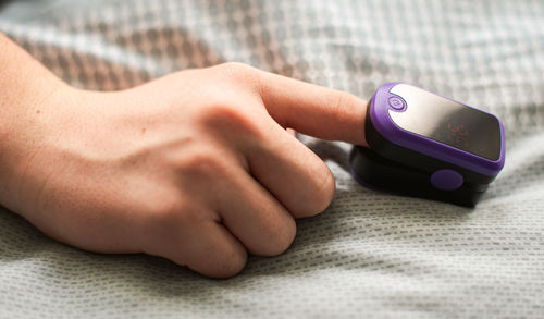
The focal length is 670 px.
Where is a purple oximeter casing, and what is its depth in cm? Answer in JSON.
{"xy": [428, 146], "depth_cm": 25.1}
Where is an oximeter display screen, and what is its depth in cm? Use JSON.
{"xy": [447, 122], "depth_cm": 26.0}
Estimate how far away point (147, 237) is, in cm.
23.3
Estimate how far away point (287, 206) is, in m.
0.246
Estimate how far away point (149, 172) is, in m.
0.237
